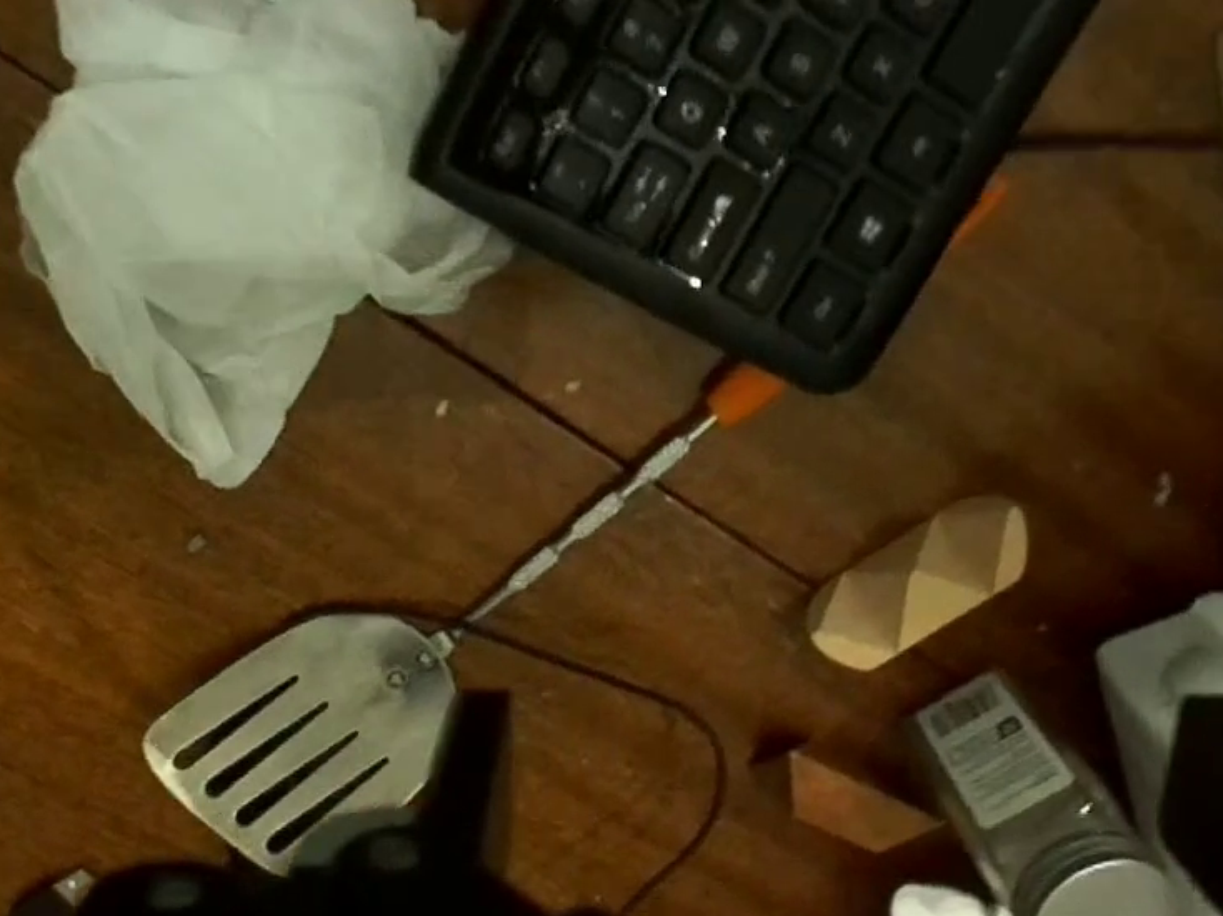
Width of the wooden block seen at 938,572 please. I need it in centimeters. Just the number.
3.0

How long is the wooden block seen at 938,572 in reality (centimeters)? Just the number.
7.4

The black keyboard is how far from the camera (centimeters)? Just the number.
32.4

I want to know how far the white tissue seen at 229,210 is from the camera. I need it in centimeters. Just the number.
32.6

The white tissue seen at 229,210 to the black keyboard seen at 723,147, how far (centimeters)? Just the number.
13.3

